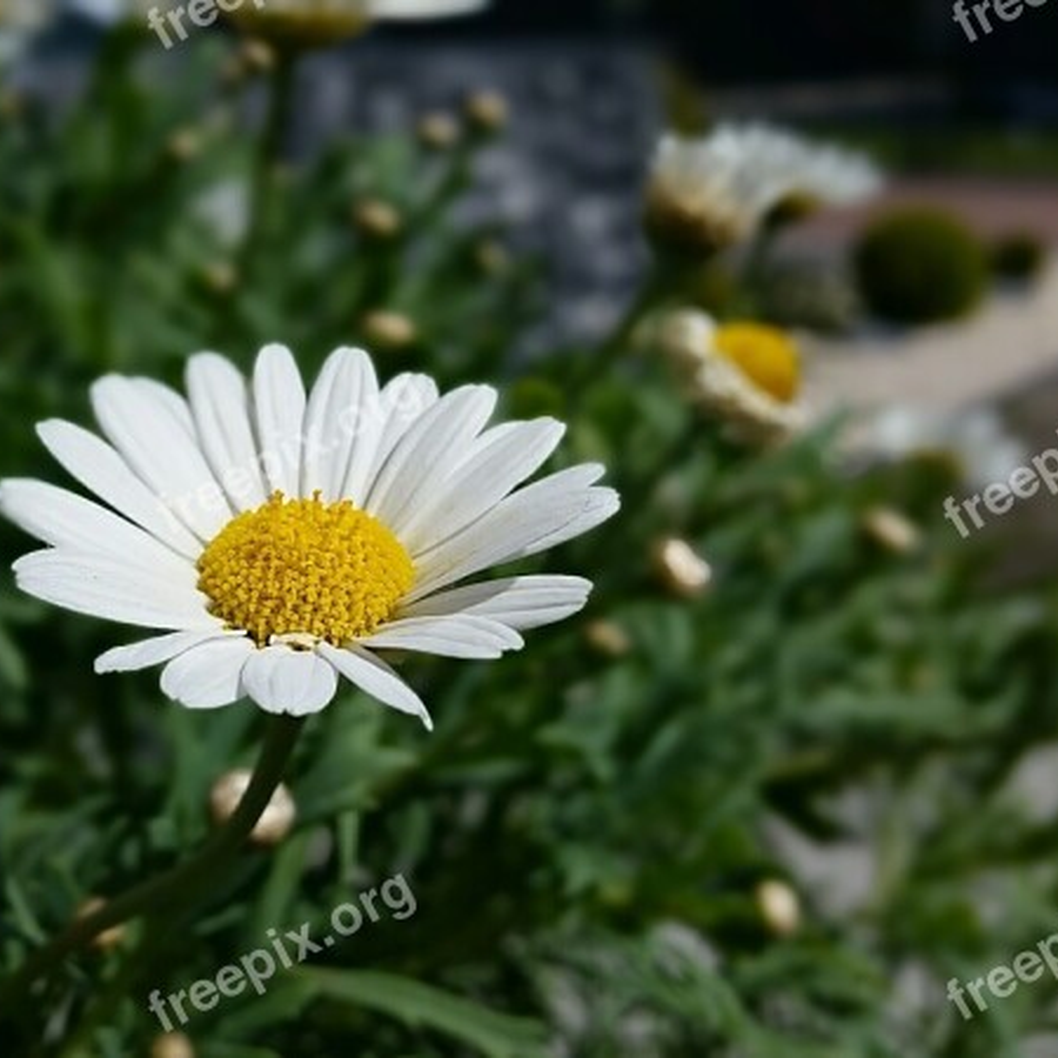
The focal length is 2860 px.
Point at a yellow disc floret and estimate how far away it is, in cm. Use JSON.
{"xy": [304, 570], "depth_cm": 17.8}
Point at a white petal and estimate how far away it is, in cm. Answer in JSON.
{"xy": [83, 527], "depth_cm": 17.9}
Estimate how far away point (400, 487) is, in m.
0.185
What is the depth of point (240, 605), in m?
0.179
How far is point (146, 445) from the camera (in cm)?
18.9
